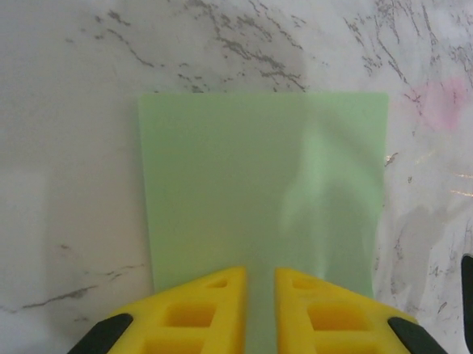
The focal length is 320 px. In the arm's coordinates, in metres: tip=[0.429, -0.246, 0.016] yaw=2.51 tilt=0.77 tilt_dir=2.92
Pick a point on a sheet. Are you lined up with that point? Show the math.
Sheet: pixel (259, 195)
Spot straight below the gripper: (256, 281)
Gap right in the image ~ 0.001 m
Gap up in the image ~ 0.026 m
Image right, in the arm's axes = (cos(yaw), sin(yaw)) = (cos(2.51), sin(2.51)) = (-0.807, 0.590)
Image up, in the arm's axes = (-sin(yaw), cos(yaw)) = (-0.590, -0.807)
Move = gap right * image right + gap up * image up = 0.001 * (-0.807, 0.590) + 0.026 * (-0.590, -0.807) = (-0.016, -0.020) m
Goal = tip + move = (0.429, -0.246) + (-0.016, -0.020) = (0.413, -0.266) m
Distance to move = sqrt((-0.016)**2 + (-0.020)**2) = 0.026 m
Lined up (within 0.02 m)? 0.026 >= 0.02, so no
